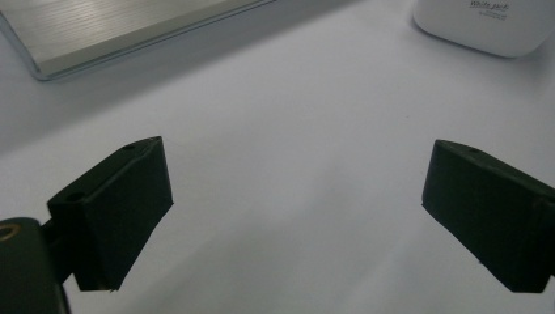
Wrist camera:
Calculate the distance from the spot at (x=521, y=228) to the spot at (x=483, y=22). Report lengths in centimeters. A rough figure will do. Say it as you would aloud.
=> twenty-four centimetres
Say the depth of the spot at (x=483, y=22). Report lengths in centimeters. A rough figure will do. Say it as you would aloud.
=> twenty-three centimetres
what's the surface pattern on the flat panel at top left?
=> fine streaks, like wood grain
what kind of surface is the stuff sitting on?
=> It's a plain, smooth white surface, like a tabletop.
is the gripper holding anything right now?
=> no, nothing
